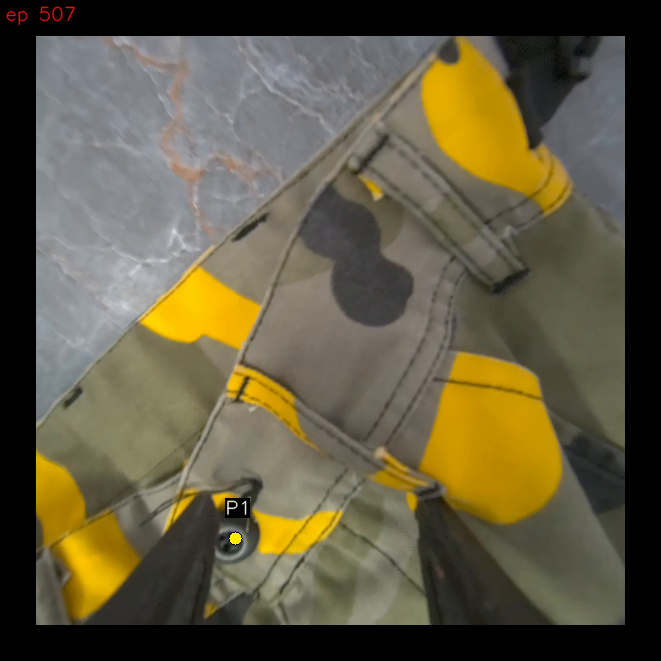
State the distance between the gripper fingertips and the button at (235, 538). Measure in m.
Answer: 0.023 metres
